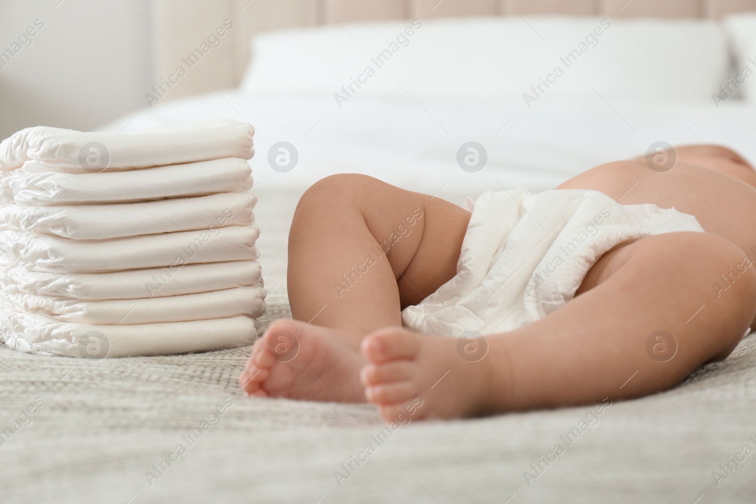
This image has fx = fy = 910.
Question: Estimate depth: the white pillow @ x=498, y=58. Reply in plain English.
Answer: The white pillow @ x=498, y=58 is at a depth of 117.8 cm.

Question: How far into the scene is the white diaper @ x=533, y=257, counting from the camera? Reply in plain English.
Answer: The depth at the white diaper @ x=533, y=257 is 52.5 cm.

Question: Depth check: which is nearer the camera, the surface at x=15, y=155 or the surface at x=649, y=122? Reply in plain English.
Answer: From the camera's viewpoint, the closer of the surface at x=15, y=155 and the surface at x=649, y=122 is the surface at x=15, y=155.

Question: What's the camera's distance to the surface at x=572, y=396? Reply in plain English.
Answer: The distance between the lens and the surface at x=572, y=396 is 42.1 cm.

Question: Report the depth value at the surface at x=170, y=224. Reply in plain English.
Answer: The surface at x=170, y=224 appears at a camera distance of 49.7 cm.

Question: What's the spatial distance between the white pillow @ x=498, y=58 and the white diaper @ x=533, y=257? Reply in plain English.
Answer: The actual distance between the white pillow @ x=498, y=58 and the white diaper @ x=533, y=257 is close to 70.4 cm.

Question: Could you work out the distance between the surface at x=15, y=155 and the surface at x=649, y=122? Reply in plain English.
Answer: The vector from the surface at x=15, y=155 to the surface at x=649, y=122 has a length of 70.4 cm.

